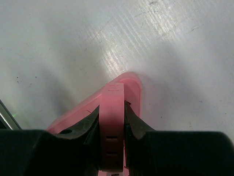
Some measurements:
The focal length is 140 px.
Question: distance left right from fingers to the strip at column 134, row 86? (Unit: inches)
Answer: 0.8 in right

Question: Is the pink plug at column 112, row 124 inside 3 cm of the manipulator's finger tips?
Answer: no

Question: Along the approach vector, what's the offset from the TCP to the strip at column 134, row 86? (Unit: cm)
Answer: ~1.6 cm

